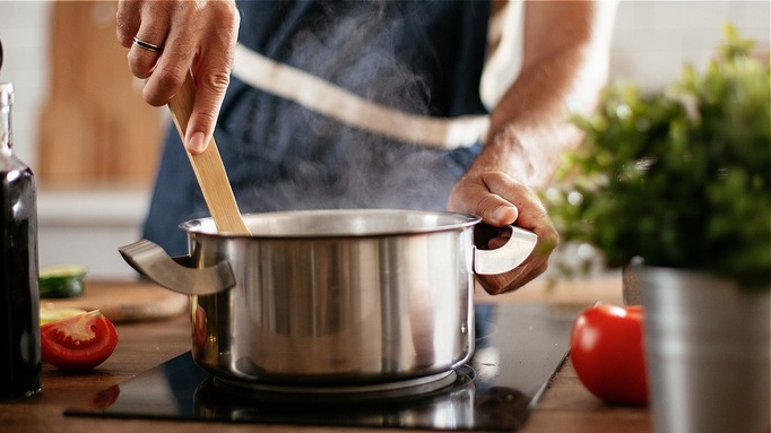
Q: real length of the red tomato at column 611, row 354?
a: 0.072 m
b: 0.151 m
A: a
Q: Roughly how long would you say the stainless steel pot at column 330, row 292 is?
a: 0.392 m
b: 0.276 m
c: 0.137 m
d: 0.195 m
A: b
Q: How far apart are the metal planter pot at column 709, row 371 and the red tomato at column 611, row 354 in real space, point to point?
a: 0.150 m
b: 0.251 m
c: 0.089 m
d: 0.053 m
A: a
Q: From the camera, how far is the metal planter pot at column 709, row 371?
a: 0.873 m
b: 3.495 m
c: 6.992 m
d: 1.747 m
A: a
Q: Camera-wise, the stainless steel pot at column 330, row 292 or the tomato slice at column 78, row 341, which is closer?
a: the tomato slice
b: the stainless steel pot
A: b
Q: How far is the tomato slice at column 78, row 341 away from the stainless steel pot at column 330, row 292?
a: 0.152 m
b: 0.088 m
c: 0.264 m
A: c
